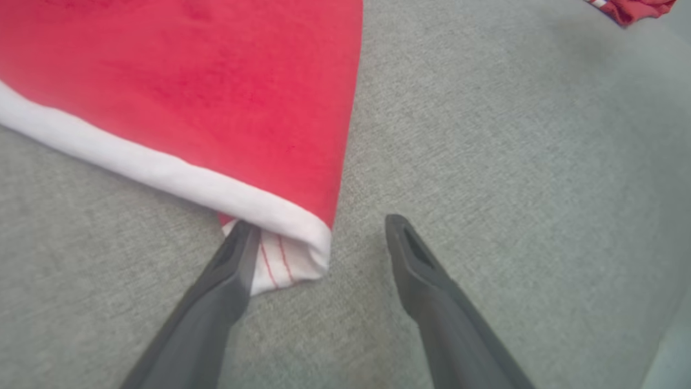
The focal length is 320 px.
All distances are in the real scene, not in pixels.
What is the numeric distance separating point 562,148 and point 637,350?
9.3 cm

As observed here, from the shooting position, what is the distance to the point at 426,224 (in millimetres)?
114

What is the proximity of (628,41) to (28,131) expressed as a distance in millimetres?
395

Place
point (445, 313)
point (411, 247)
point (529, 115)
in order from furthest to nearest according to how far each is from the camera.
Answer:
point (529, 115) → point (411, 247) → point (445, 313)

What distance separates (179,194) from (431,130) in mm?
101

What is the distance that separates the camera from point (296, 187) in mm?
95

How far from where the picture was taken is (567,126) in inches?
6.85

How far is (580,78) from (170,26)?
23.4 centimetres

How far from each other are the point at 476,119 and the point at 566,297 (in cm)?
8.3

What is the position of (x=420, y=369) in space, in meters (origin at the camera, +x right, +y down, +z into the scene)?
(0.022, 0.051, 0.092)

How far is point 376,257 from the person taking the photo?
0.103 m

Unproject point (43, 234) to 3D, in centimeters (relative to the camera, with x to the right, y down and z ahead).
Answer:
(-7.8, 1.0, 7.5)

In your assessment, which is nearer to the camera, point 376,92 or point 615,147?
point 376,92

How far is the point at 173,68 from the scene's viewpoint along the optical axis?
0.108m

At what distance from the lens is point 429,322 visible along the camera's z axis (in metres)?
0.073

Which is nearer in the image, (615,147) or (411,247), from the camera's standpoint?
(411,247)

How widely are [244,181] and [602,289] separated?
0.149m

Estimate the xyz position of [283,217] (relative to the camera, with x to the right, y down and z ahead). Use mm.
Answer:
(-17, 6, 86)

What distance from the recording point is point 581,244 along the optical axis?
0.455 ft

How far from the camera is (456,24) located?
188 mm

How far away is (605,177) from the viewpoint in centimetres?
16.6

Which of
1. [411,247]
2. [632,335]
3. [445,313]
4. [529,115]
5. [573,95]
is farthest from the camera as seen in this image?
[573,95]

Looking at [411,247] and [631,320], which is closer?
[411,247]
